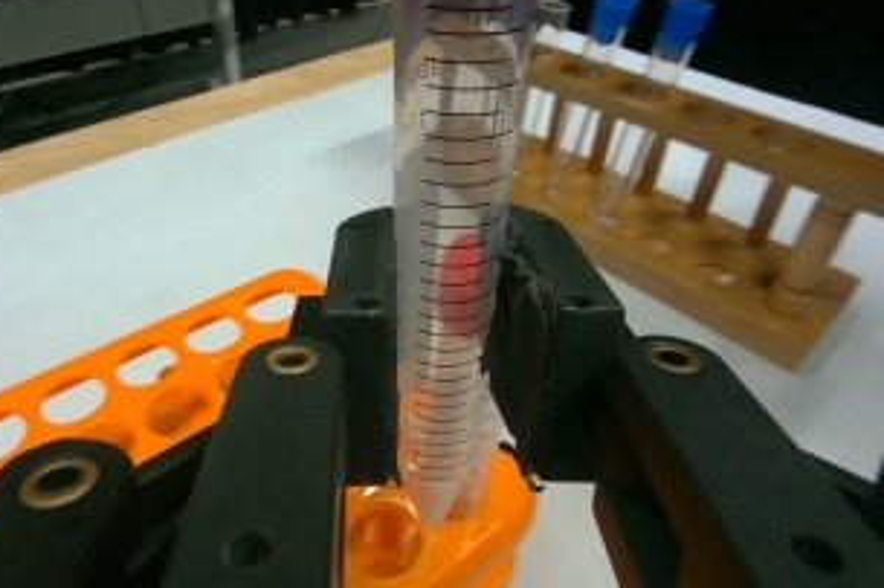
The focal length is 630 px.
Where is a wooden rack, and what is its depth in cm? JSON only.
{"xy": [763, 291], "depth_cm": 27.9}
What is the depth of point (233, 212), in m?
0.349
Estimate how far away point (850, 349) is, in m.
0.272
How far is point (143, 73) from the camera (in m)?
2.060
